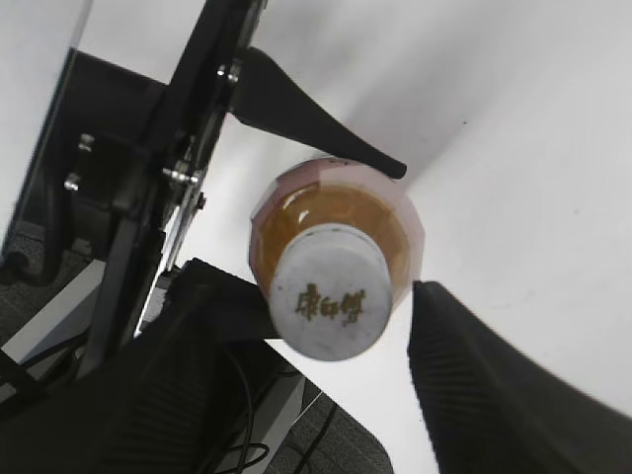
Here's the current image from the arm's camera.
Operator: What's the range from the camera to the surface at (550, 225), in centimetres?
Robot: The depth is 32.4 centimetres.
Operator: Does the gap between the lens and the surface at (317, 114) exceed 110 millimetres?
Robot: yes
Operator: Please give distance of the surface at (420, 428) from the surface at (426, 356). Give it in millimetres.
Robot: Best guess: 284 millimetres.
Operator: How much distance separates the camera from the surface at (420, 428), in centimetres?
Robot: About 35.7 centimetres from the camera.
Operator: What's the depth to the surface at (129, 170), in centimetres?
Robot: Looks like 13.3 centimetres.
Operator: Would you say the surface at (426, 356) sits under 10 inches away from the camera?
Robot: yes
